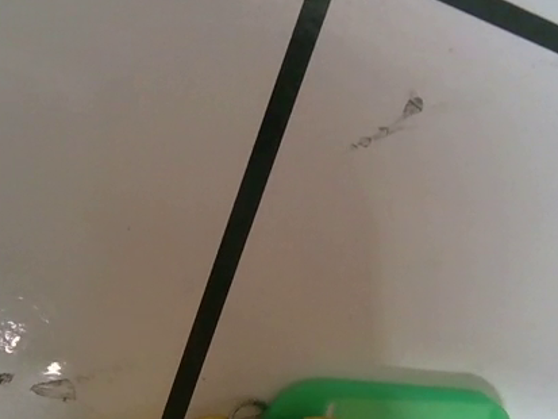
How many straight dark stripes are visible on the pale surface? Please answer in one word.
Two

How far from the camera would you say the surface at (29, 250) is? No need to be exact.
about 3 inches

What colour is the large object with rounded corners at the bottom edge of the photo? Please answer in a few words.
Bright green

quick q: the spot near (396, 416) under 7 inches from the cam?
yes

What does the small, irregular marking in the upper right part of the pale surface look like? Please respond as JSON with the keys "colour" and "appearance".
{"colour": "dark grey", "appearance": "thin, sketch-like diagonal mark"}

